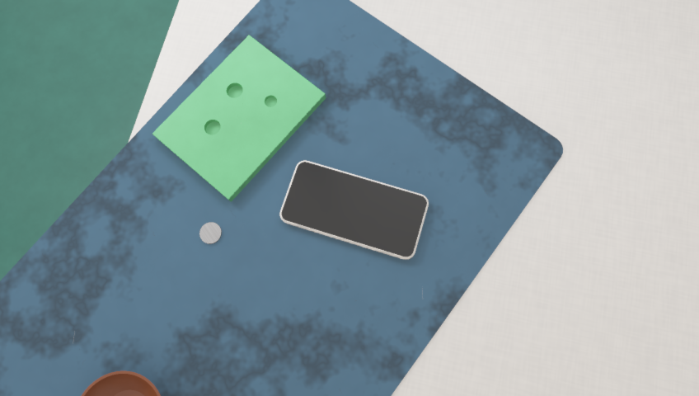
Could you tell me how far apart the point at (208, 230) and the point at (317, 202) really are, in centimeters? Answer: approx. 12 cm
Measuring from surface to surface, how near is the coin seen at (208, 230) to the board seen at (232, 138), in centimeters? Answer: approx. 3 cm
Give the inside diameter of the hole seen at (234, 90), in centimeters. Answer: approx. 2 cm
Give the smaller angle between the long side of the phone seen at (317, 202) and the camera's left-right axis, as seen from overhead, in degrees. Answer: approx. 17 degrees
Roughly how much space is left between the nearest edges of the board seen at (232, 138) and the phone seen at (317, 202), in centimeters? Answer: approx. 3 cm
